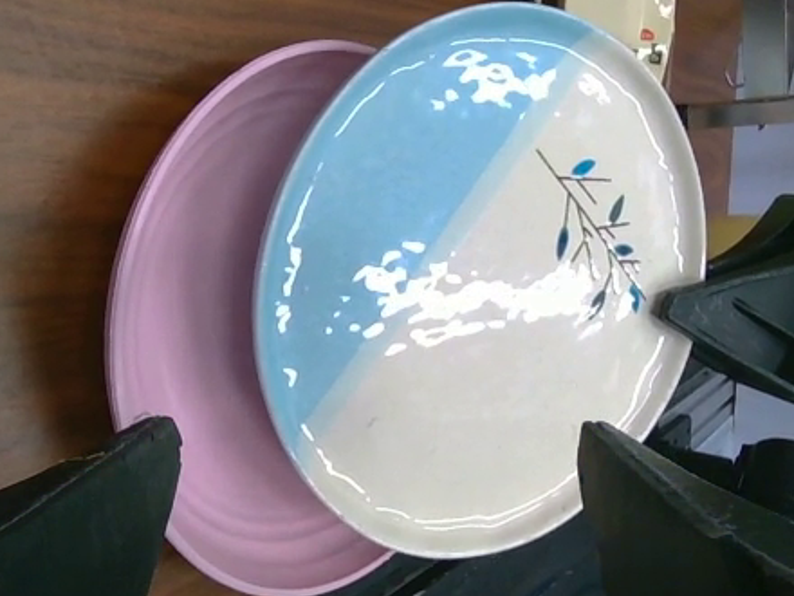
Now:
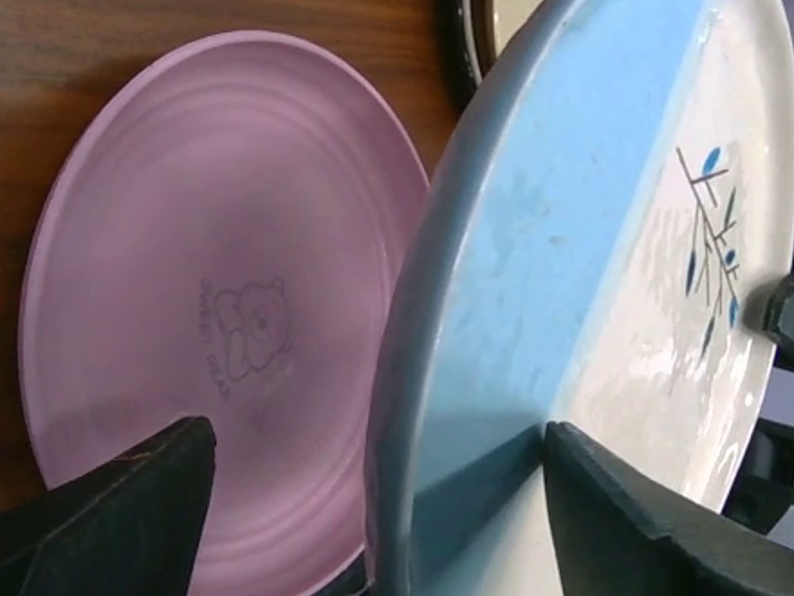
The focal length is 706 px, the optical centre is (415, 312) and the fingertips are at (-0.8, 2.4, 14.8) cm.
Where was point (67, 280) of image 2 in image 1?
[152, 267]
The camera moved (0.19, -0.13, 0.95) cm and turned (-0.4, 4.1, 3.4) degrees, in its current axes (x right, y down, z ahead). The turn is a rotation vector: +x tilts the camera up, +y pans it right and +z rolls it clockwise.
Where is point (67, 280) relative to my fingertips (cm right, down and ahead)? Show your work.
In image 1: (152, 267)
Lens distortion: small, but the shift is too small to rely on once the turn is undone
Depth ≈ 19.2 cm
Right of the camera = (x - centre x) * depth / focal length = (67 - 415) * 19.2 / 706 = -9.5 cm
Down from the camera = (y - centre y) * depth / focal length = (280 - 312) * 19.2 / 706 = -0.9 cm
Offset = (right, down, depth) - fingertips = (-9.5, -0.9, 19.2) - (-0.8, 2.4, 14.8) = (-8.7, -3.3, 4.4) cm
Would closing now pinch that exact spot? no
